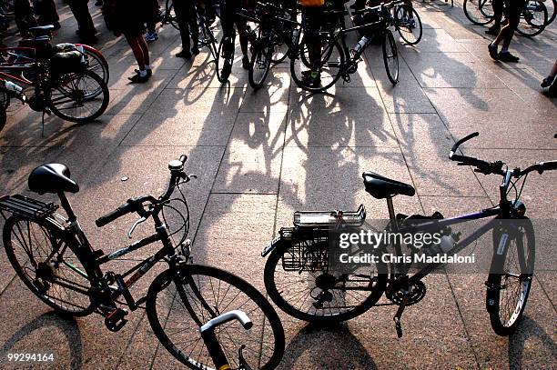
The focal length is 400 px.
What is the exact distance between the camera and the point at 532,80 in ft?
21.6

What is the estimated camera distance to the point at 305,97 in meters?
6.21

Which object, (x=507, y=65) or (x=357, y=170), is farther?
(x=507, y=65)

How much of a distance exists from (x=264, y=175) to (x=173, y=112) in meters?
2.25

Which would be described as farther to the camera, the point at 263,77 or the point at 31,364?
the point at 263,77

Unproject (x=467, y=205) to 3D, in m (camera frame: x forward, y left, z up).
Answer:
(3.88, -1.84, -0.20)

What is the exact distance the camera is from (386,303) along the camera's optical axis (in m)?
2.96

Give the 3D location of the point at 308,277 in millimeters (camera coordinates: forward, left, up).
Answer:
(3061, -235, -714)

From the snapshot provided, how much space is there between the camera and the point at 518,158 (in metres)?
4.58

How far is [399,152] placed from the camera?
4750mm

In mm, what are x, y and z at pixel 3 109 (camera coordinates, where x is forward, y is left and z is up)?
(5277, 3652, 1002)

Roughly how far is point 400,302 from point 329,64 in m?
4.46

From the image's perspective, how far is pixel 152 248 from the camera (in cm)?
351

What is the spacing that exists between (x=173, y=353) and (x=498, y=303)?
6.89ft

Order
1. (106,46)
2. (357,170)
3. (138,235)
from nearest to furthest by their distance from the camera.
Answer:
1. (138,235)
2. (357,170)
3. (106,46)

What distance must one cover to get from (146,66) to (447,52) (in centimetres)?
577

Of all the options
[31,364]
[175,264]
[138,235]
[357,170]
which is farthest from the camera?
[357,170]

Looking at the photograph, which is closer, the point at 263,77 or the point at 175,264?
the point at 175,264

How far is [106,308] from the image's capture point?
259 cm

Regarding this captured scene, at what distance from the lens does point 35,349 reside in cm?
272

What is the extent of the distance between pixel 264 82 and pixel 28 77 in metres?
3.54

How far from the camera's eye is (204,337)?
6.18 feet

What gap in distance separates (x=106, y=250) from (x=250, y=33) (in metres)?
4.32
